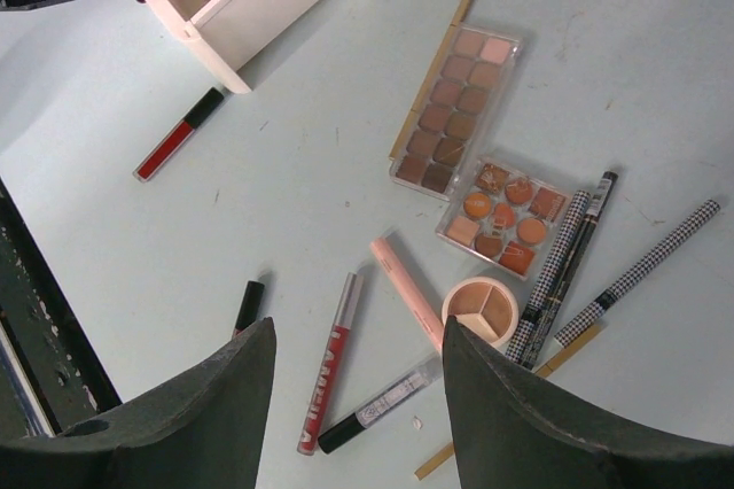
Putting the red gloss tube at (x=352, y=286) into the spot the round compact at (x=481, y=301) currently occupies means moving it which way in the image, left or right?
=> Right
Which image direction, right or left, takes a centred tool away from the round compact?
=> Left
